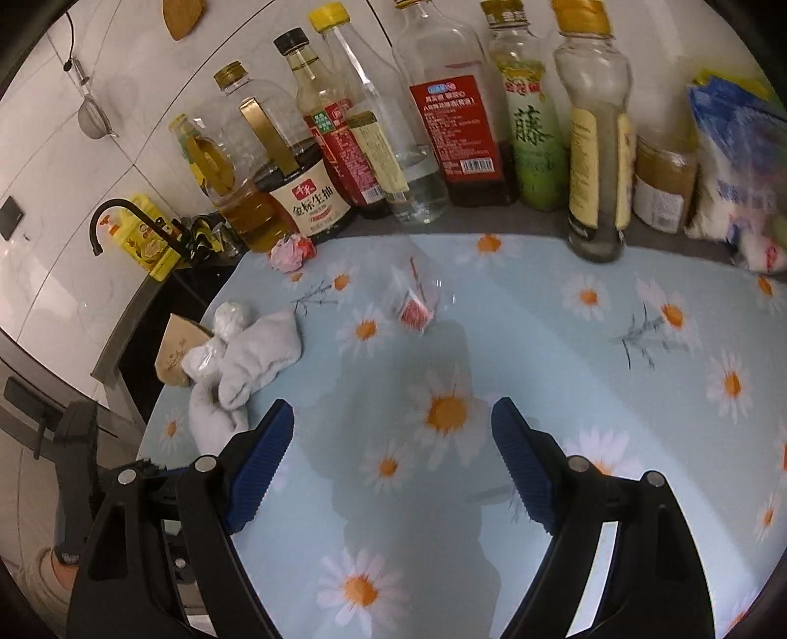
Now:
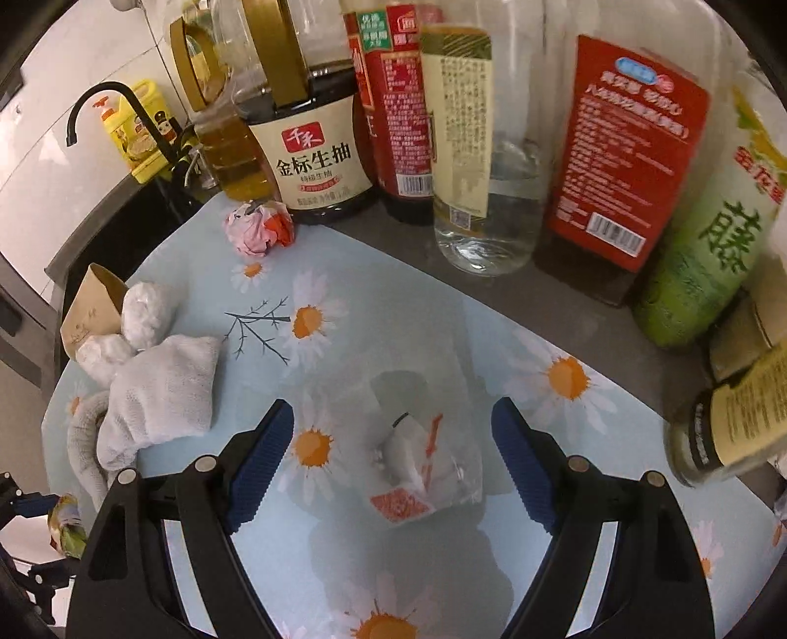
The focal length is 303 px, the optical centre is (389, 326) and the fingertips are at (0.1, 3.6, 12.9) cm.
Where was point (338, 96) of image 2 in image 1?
[315, 161]
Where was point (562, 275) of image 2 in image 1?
[474, 204]
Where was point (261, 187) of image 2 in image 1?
[278, 235]
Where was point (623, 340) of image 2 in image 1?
[522, 216]
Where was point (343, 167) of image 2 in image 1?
[331, 200]
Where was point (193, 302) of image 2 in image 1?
[261, 309]
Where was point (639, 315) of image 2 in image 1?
[524, 200]
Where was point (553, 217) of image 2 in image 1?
[446, 175]
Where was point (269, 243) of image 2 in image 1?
[303, 256]
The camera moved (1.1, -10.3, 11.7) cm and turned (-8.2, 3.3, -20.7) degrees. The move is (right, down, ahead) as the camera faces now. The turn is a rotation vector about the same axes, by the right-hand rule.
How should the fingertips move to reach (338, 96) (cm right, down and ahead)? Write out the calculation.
Match in image 1: (315, 161)
Lens distortion: too large to triangulate
Depth by eye ≈ 14.5 cm
Right of the camera ≈ -3.2 cm
Down from the camera ≈ -14.2 cm
From the fingertips = (right, down, depth) - fingertips = (-3.2, -14.2, 14.5) - (0.1, 3.6, 12.9) = (-3.3, -17.8, 1.6) cm
Is that point where the fingertips would close? no
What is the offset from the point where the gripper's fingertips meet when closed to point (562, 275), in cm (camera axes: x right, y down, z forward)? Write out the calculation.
Match in image 1: (474, 204)
Lens distortion: too large to triangulate
Depth by eye ≈ 15.9 cm
Right of the camera ≈ 10.4 cm
Down from the camera ≈ -3.0 cm
From the fingertips = (right, down, depth) - fingertips = (10.4, -3.0, 15.9) - (0.1, 3.6, 12.9) = (10.3, -6.6, 3.0) cm
Is that point where the fingertips would close? no
